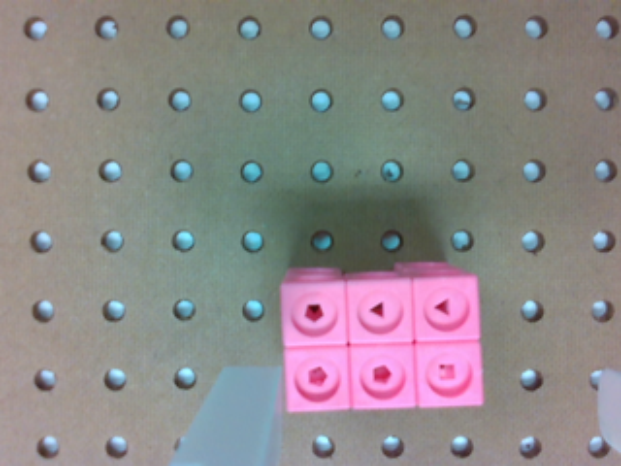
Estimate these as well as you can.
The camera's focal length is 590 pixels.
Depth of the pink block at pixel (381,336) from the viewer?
Its depth is about 17.8 cm.

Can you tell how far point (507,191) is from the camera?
Approximately 21.5 cm.

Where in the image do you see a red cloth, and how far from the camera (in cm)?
I'd need a view that shows the red cloth, and this one doesn't.

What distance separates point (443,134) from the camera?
Estimated at 21.4 cm.

